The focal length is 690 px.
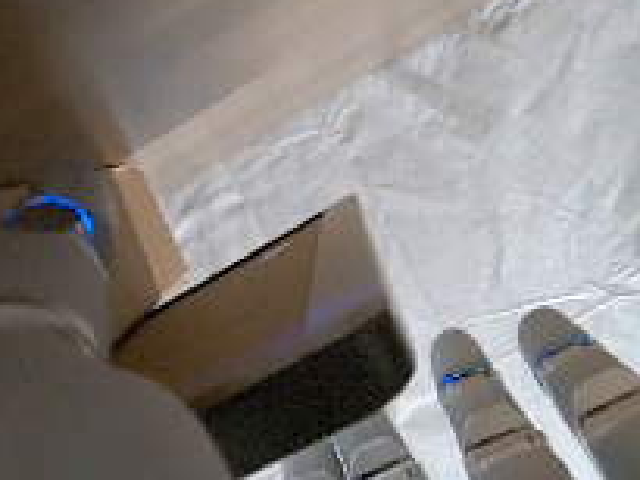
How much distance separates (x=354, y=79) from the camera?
0.699m

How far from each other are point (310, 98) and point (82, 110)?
42.7 centimetres

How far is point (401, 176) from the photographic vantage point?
77.3 cm

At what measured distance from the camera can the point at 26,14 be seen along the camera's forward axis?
0.112 meters

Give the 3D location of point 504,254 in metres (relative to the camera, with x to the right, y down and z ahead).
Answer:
(0.193, 0.020, 0.776)

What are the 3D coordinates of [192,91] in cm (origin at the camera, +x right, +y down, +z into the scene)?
(-4.8, -4.8, 26.1)

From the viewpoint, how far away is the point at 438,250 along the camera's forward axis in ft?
2.546

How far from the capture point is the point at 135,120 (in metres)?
0.251

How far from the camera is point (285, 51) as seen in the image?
30.2 cm

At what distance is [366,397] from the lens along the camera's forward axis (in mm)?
98

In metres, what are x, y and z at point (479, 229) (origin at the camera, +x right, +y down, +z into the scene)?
(0.166, -0.004, 0.775)

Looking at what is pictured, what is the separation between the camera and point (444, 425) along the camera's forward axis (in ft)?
2.569

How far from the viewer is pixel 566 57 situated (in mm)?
769
